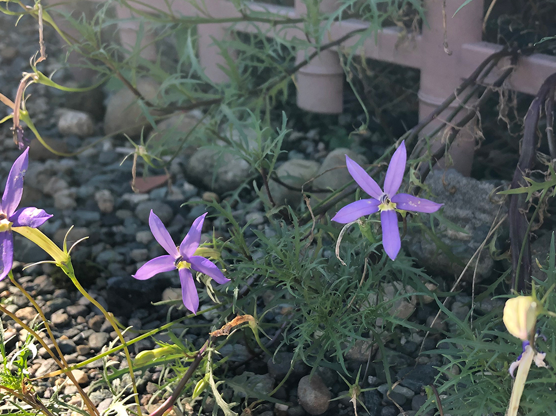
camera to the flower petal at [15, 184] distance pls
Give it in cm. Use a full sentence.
In camera coordinates, the flower petal at [15, 184] has a depth of 32.5 cm.

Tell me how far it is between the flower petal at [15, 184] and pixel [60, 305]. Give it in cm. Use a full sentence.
The flower petal at [15, 184] and pixel [60, 305] are 15.3 cm apart.

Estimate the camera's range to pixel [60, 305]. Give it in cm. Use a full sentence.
Seen from the camera, pixel [60, 305] lies at a depth of 46.5 cm.

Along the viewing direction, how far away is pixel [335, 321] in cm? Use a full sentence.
The z-distance from the camera to pixel [335, 321] is 38.2 cm.

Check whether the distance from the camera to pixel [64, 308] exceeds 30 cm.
yes

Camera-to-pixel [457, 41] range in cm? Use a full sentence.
The distance from the camera to pixel [457, 41] is 48.5 cm.

